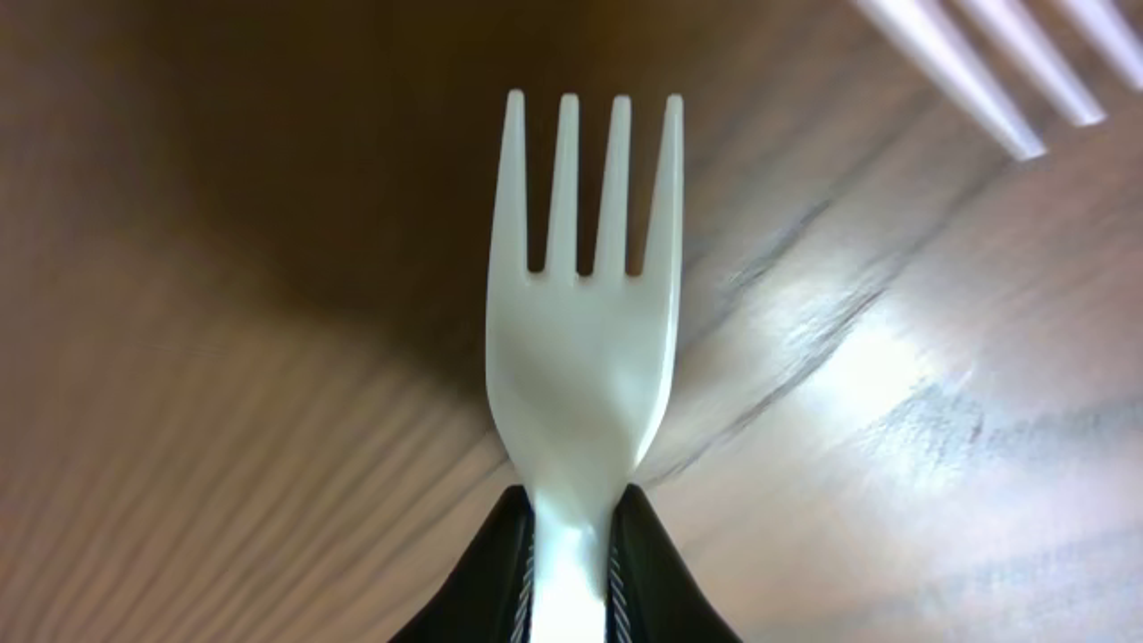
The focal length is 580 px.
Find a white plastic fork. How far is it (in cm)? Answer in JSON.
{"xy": [581, 329], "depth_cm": 8.4}
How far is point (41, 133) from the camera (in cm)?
8.4
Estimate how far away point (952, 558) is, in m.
0.110
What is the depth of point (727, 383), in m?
0.095
